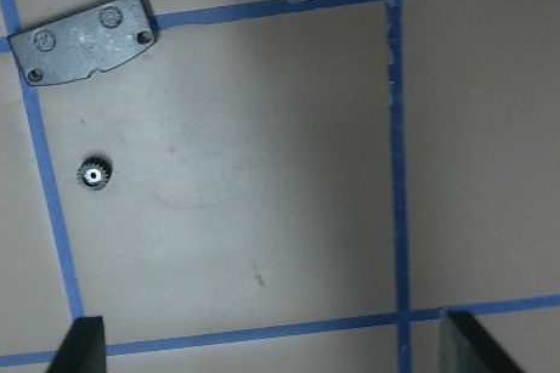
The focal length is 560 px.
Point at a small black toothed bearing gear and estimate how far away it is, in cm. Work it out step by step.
Position in the image: (94, 174)
Edges: (87, 186), (102, 157)
Span in pixels = sqrt((102 - 87)^2 + (186 - 157)^2) = 33 px
Real span: about 2.2 cm
Distance = focal length * real span / span in pixels = 560 * 2.2 / 33 = 37.3 cm
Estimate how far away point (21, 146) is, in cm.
38.6
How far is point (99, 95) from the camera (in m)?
0.375
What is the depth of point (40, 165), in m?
0.390
